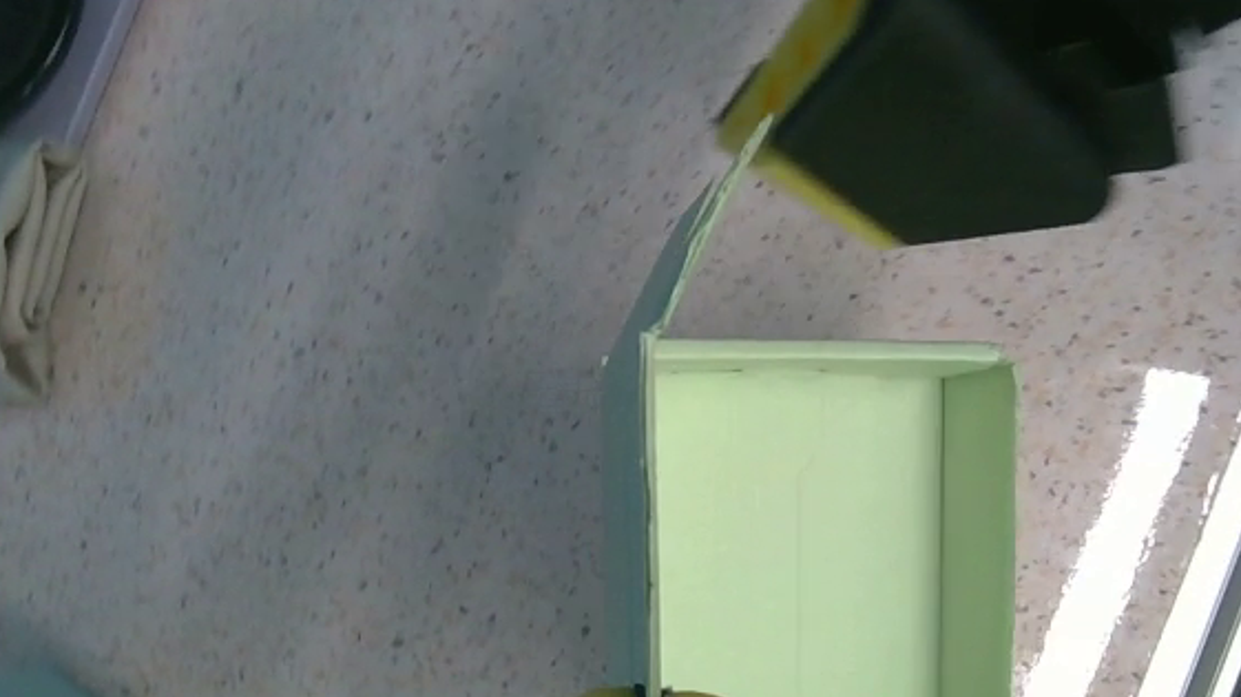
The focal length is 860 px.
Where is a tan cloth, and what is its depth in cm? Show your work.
Location: (7, 195)
Endpoints: (11, 144), (11, 401)
Apparent size = 401 - 144 = 257 px
Actual size ≈ 10.2 cm
Depth = focal length * actual size / apparent size = 860 * 10.2 / 257 = 34.1 cm
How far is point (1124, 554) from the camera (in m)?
0.304
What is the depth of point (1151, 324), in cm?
31.0
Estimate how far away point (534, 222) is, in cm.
34.4
